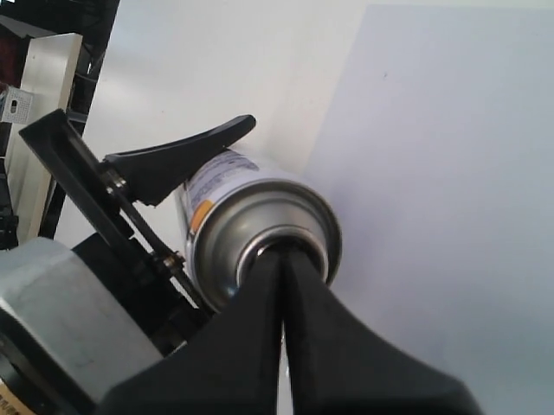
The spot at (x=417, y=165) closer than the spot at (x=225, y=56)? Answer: Yes
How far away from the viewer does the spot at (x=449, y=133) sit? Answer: 21.1 centimetres
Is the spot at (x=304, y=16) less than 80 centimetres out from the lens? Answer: Yes
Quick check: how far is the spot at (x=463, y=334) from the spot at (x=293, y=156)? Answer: 16.0 centimetres
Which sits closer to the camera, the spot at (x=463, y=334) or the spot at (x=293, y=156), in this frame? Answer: The spot at (x=463, y=334)
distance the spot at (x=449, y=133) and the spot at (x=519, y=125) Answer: 3.2 centimetres
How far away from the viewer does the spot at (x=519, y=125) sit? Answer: 18.6 centimetres
